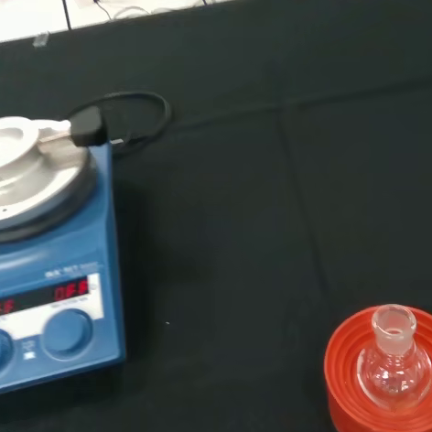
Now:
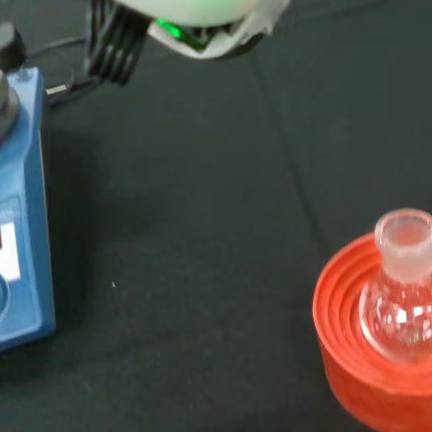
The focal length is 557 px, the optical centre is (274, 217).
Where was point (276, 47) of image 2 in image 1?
[301, 121]
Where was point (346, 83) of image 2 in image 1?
[357, 162]
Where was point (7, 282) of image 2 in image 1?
[93, 320]
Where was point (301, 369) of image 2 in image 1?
[311, 403]
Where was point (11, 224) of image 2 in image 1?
[96, 274]
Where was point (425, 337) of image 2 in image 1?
[402, 391]
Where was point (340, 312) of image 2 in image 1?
[344, 366]
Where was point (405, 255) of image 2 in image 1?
[391, 338]
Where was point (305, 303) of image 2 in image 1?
[316, 351]
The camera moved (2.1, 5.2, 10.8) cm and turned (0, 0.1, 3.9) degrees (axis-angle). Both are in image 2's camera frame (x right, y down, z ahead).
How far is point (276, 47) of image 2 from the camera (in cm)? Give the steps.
Match in image 1: (301, 121)
Lens distortion: small
With the camera's turn undone = (301, 121) rotated by (0, -0.1, -3.9) degrees = (293, 119)
Shift in y = 119 - 47 = 72 px
Pixels from centre = 119 - 217 = -98 px
Depth = (focal length · move down - pixels from centre · move ahead) / shift = (557 · 5.2 - (-98) · 10.8) / 72 = (2896.4 - (-1058.4)) / 72 = 3954.8 / 72 = 54.9 cm
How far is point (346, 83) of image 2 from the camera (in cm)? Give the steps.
Match in image 1: (357, 162)
Lens distortion: small
With the camera's turn undone = (357, 162) rotated by (0, -0.1, -3.9) degrees = (352, 157)
Shift in y = 157 - 83 = 74 px
Pixels from centre = 157 - 217 = -60 px
Depth = (focal length · move down - pixels from centre · move ahead) / shift = (557 · 5.2 - (-60) · 10.8) / 74 = (2896.4 - (-648)) / 74 = 3544.4 / 74 = 47.9 cm
